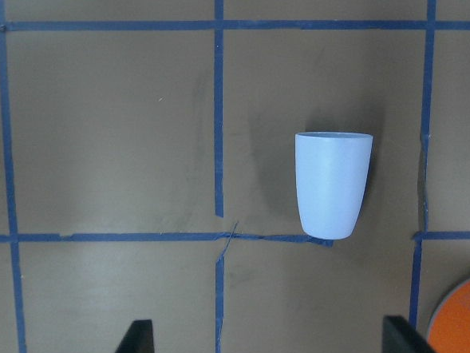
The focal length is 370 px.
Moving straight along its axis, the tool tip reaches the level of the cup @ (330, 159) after 8 inches.
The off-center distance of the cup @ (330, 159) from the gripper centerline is 3 inches right.
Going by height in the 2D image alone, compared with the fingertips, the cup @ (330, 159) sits higher.
